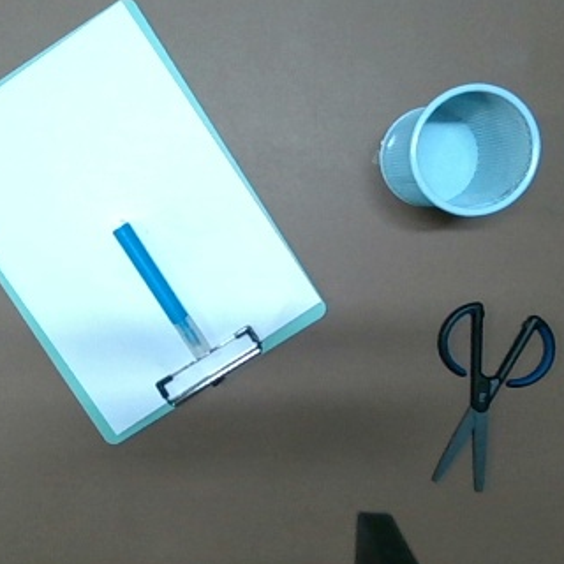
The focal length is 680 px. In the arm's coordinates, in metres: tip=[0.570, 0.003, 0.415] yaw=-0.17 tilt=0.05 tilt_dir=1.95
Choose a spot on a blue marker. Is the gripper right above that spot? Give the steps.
Blue marker: at (126, 235)
Where the gripper would land: (203, 317)
Offset right in the picture ≈ -0.062 m
Offset up in the picture ≈ 0.071 m
Picture right, in the arm's axes = (cos(yaw), sin(yaw)) = (cos(-0.17), sin(-0.17)) = (0.986, -0.169)
Picture up, in the arm's axes = (-sin(yaw), cos(yaw)) = (0.169, 0.986)
Move = offset right × picture right + offset up × picture up = -0.062 × (0.986, -0.169) + 0.071 × (0.169, 0.986) = (-0.049, 0.080) m
New position = tip + move = (0.570, 0.003) + (-0.049, 0.080) = (0.521, 0.083) m
Distance to move = √((-0.049)² + 0.080²) = 0.094 m
Lined up (within 0.02 m)? 0.094 ≥ 0.02, so no
